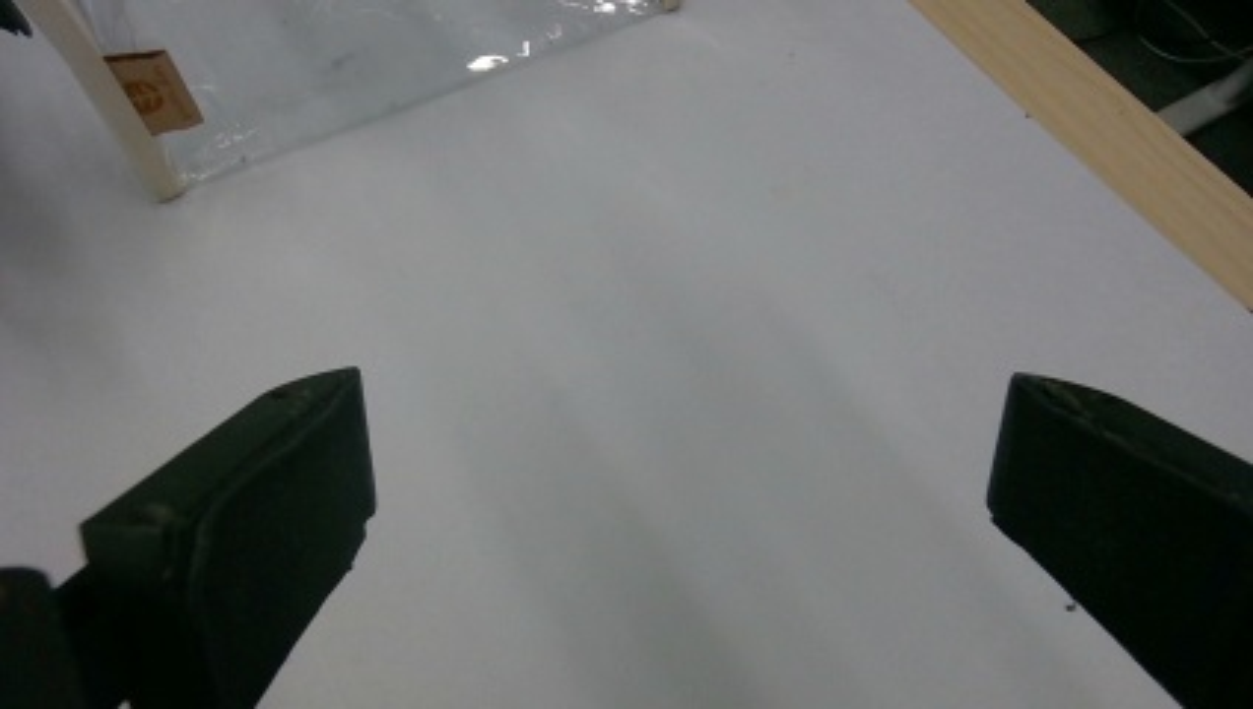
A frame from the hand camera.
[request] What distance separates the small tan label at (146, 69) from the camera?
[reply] 208mm
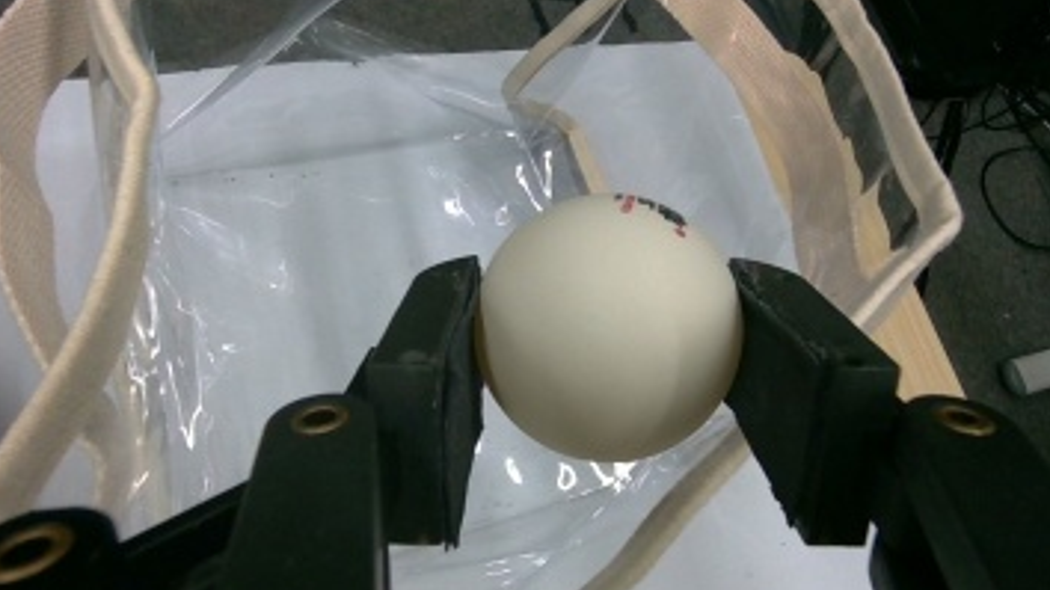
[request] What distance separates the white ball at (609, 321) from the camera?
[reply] 82mm
